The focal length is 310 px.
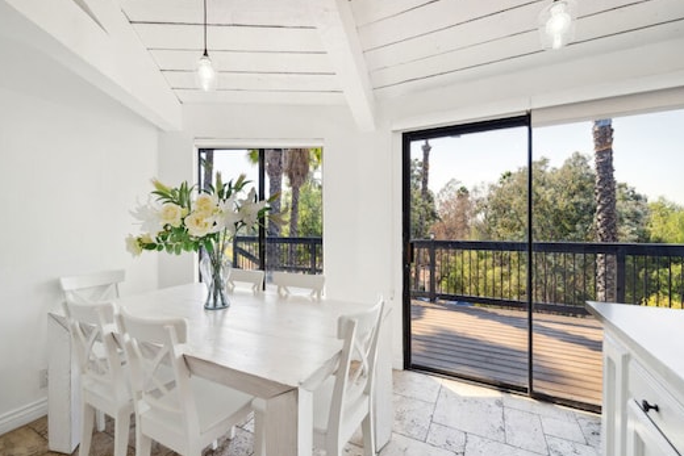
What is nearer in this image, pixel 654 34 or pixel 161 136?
pixel 654 34

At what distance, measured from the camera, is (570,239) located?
3002 mm

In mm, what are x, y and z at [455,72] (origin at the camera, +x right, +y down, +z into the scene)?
(827, -1146, 2376)

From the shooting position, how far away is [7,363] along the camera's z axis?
1.78 meters

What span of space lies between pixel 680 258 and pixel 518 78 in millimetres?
1586

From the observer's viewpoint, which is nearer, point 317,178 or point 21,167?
point 21,167

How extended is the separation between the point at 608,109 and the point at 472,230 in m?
1.33

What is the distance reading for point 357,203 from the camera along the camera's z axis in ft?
9.40

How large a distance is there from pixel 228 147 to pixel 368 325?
2416 mm

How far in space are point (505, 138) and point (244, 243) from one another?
2.53 metres

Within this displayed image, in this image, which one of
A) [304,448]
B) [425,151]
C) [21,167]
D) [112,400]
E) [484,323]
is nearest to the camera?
[304,448]

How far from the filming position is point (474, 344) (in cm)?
317

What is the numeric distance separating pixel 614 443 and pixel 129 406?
1.98 metres

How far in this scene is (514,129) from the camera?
2489mm

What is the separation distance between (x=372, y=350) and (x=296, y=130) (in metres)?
2.11

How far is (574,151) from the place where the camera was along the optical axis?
2538mm

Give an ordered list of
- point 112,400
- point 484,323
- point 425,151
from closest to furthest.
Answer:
1. point 112,400
2. point 425,151
3. point 484,323

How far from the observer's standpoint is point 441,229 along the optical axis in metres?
2.98

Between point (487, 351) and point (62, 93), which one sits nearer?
point (62, 93)

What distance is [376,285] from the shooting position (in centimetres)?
278

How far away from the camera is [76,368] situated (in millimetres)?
1619

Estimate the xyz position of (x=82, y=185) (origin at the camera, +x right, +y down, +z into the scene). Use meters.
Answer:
(-1.95, -0.31, 2.19)

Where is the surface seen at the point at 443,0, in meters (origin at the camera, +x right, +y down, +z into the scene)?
(0.58, -1.31, 1.85)
